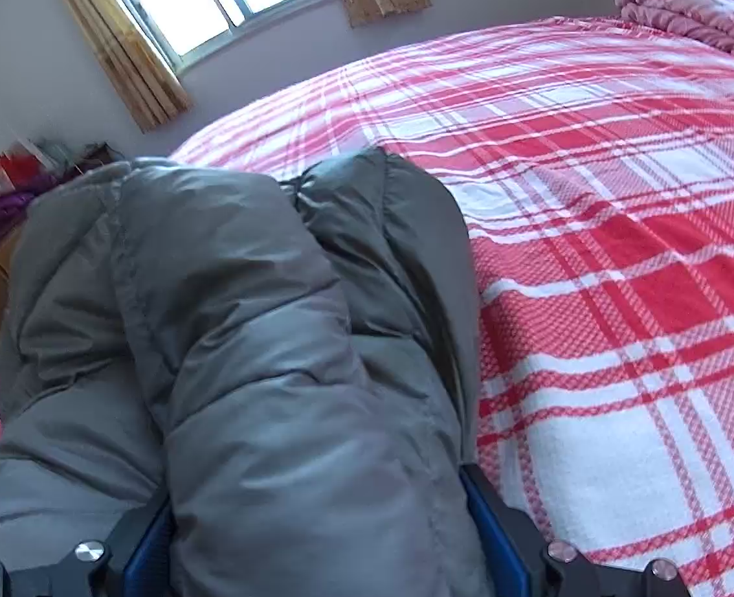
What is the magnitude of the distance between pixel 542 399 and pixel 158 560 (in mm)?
119

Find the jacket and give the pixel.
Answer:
(255, 379)

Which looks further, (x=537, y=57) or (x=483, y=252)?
(x=537, y=57)

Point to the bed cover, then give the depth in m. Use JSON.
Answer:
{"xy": [656, 288], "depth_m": 0.139}

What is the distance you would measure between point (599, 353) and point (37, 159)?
8.115 ft

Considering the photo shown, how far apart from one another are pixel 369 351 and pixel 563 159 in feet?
0.673

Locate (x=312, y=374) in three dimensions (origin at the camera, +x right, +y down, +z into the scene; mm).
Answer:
(-12, 16, 85)

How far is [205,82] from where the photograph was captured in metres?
1.686

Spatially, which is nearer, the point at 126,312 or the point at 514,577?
the point at 514,577

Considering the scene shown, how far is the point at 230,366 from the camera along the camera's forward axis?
0.286ft

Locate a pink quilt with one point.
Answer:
(715, 12)

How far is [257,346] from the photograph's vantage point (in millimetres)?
89

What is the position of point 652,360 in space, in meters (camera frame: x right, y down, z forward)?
(0.103, 0.016, 0.115)

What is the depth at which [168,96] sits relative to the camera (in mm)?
1621

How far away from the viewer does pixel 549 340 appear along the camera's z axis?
0.137 meters

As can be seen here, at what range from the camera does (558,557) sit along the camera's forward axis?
2.48 inches

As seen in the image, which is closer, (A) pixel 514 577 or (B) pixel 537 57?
(A) pixel 514 577

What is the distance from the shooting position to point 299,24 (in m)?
1.567

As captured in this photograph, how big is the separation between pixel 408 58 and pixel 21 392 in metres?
0.875

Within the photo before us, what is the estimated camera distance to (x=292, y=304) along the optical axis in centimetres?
10.0
